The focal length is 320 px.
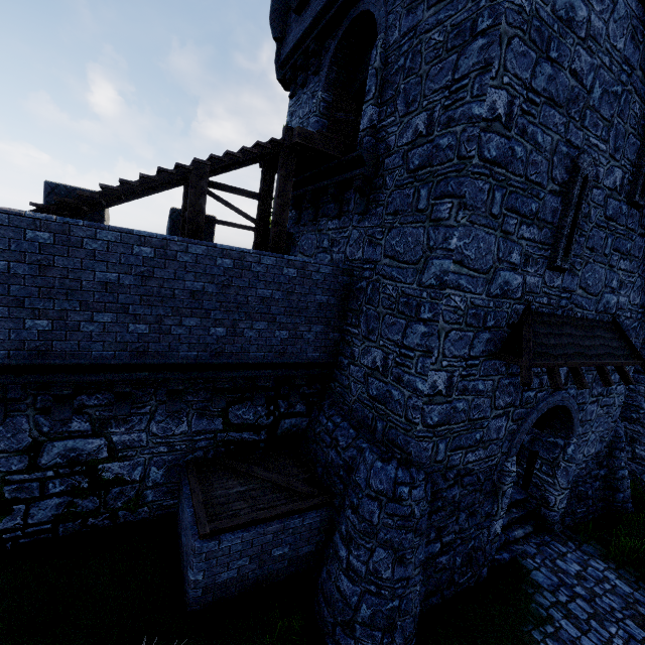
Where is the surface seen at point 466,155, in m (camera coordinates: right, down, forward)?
(2.51, -2.91, 5.63)

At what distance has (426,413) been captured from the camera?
6.30 m

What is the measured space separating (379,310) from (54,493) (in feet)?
25.7

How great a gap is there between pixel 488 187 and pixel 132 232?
649 cm

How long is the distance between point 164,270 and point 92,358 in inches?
83.1

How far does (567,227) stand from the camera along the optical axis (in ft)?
22.7

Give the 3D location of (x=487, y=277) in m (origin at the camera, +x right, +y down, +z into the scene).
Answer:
(3.17, -0.86, 6.21)

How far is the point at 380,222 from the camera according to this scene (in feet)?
24.6

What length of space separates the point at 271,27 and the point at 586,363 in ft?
51.0

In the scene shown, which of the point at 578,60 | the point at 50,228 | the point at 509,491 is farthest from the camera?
the point at 509,491

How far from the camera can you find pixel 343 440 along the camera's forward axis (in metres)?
7.54

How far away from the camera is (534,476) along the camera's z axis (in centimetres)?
1021

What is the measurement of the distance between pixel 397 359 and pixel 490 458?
3.52 metres

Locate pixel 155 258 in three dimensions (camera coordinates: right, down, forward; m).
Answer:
(-3.22, -1.23, 6.22)

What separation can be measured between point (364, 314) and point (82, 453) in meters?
6.80

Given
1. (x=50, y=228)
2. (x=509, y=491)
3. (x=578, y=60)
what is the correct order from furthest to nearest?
(x=509, y=491), (x=578, y=60), (x=50, y=228)

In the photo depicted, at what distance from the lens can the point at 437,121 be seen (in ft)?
20.2

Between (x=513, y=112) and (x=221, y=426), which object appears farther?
(x=221, y=426)

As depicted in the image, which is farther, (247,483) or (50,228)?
(247,483)

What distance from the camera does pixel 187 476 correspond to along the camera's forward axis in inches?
292

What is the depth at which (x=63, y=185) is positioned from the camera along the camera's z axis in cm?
860

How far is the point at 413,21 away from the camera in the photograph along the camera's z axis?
22.6ft

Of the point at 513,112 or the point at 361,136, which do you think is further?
the point at 361,136
